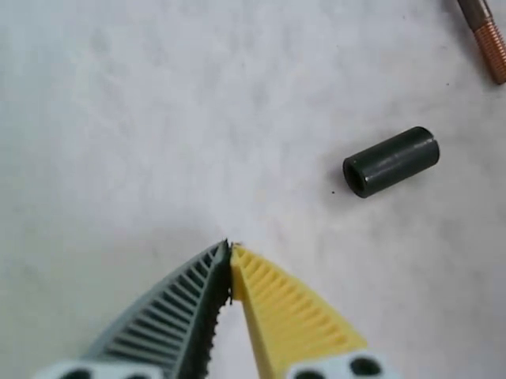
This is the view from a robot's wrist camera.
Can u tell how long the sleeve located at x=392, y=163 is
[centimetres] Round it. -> It's 4 centimetres long.
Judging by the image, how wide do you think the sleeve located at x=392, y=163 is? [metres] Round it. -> Best guess: 0.02 metres.
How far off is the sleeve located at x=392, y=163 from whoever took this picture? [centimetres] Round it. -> Roughly 15 centimetres.
